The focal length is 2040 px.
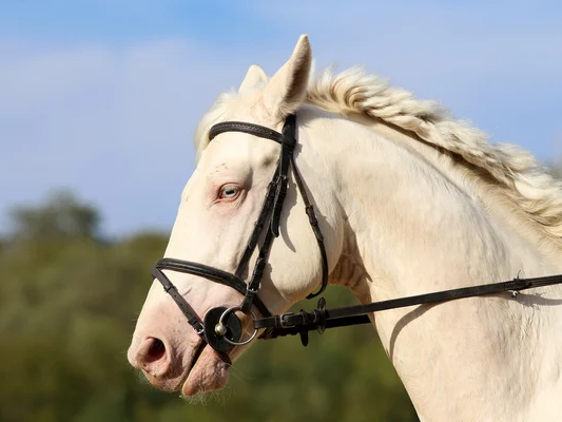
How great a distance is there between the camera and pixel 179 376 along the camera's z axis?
10.3 m

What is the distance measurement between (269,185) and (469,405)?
5.15ft

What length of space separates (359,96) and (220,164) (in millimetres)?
959

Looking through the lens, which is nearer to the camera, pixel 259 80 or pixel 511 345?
pixel 511 345

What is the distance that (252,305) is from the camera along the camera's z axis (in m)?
10.3

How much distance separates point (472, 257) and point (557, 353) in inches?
26.8

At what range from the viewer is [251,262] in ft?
34.0

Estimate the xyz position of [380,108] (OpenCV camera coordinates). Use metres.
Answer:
(0.54, -0.56, 11.03)

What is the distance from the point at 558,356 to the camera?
993 centimetres

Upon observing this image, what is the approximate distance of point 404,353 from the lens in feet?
33.9

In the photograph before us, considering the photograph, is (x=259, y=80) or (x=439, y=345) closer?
(x=439, y=345)

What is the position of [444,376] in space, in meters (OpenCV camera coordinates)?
(0.80, 0.81, 10.02)

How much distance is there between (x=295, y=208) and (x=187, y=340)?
2.96 feet

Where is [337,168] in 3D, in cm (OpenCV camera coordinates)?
(30, -22, 1066)

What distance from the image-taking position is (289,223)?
1048 cm

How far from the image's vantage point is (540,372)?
32.4ft

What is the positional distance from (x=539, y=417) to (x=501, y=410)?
0.19 metres

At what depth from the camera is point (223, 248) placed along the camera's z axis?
1032 centimetres

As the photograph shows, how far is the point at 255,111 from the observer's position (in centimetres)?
1092

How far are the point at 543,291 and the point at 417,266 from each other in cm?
65
